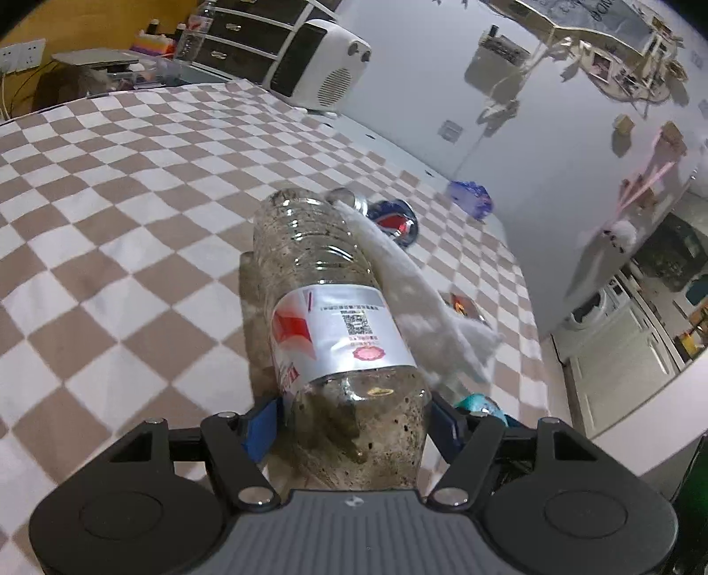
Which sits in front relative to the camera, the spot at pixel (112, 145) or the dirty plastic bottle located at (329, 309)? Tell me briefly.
the dirty plastic bottle located at (329, 309)
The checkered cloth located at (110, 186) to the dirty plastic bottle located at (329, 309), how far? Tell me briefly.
Just about 24.1 cm.
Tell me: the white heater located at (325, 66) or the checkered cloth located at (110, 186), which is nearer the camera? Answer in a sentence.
I'd say the checkered cloth.
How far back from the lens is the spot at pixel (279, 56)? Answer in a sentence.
It's 59.5 cm away.
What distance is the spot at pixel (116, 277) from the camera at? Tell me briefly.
Estimated at 16.8 cm.
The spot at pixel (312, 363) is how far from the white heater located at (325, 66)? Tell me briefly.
Approximately 71.4 cm.
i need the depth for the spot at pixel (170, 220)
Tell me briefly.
Approximately 22.4 cm.
